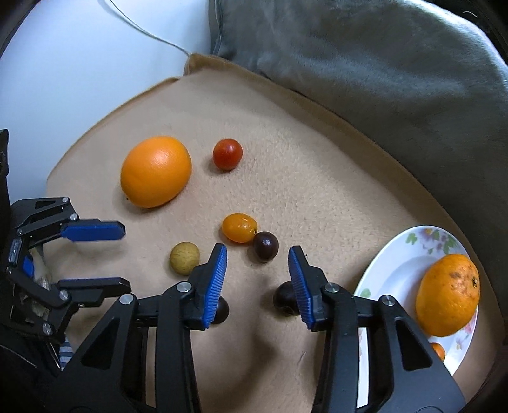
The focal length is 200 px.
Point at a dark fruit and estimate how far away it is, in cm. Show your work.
Position in the image: (266, 246)
Edge pixels: (258, 232), (273, 259)
Size in the image = sqrt((273 - 258)**2 + (259 - 232)**2) = 31 px
Actual size ~ 2.3 cm
Distance = focal length * actual size / size in the image = 200 * 2.3 / 31 = 14.8 cm
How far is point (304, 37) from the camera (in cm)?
15.6
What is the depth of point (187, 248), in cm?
14.4
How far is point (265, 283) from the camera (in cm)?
14.4
